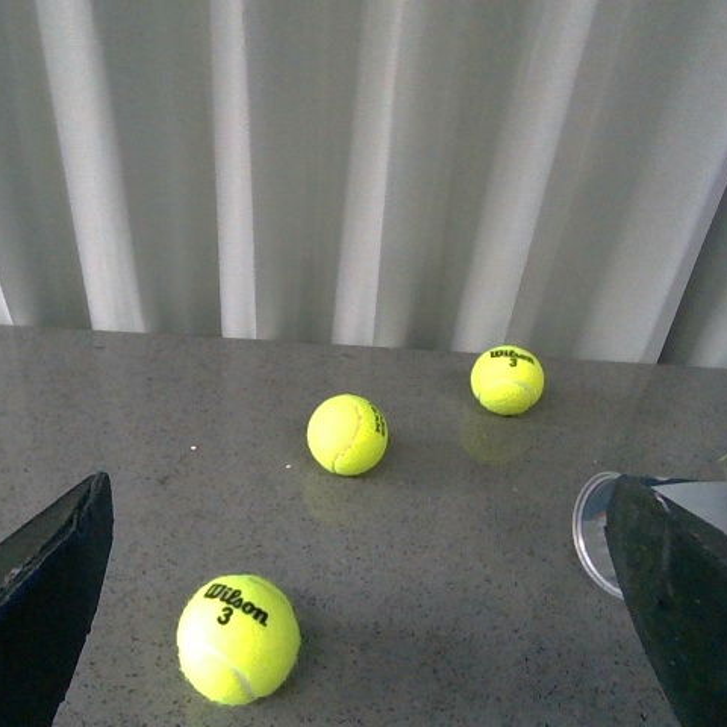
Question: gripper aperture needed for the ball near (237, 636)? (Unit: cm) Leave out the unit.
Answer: 6.5

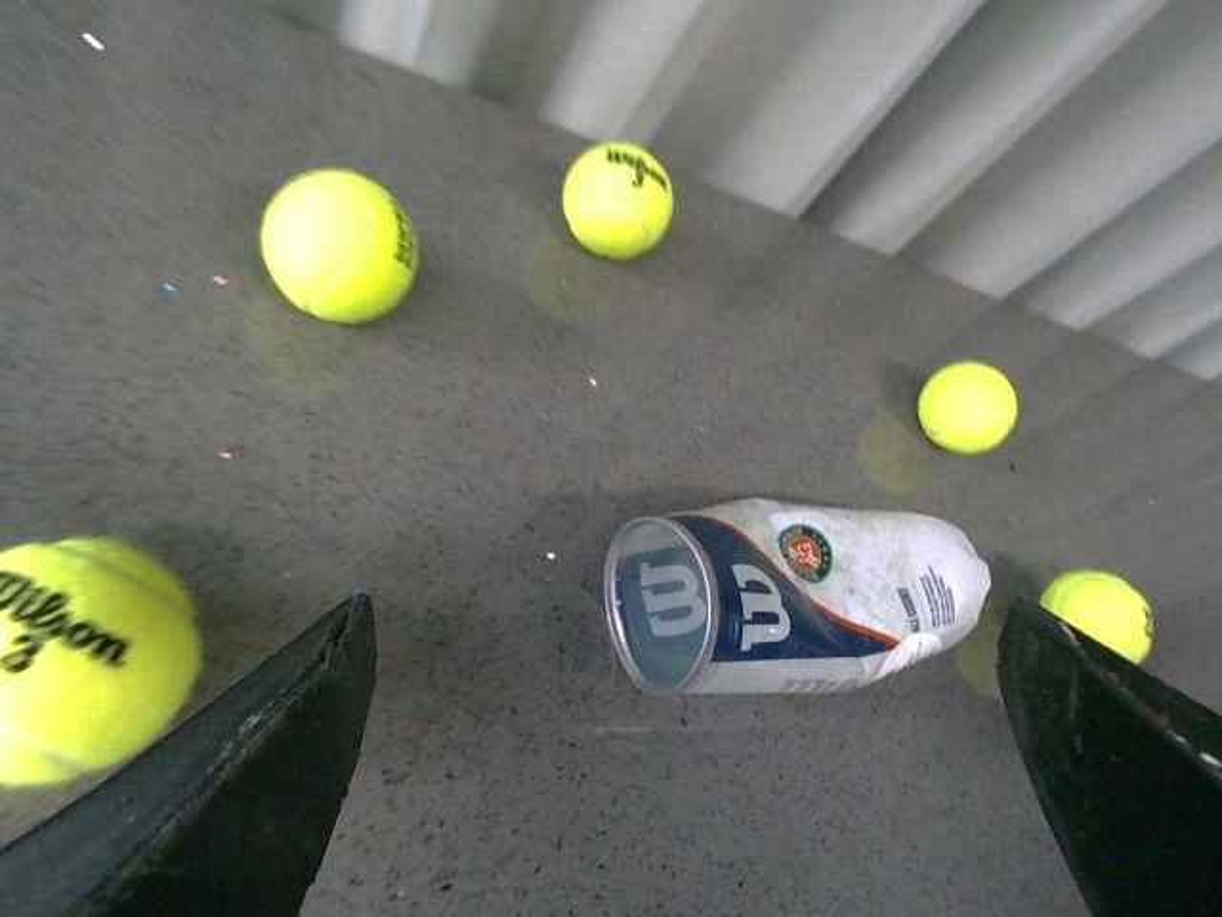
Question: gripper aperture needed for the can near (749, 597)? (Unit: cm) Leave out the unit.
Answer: 8.7

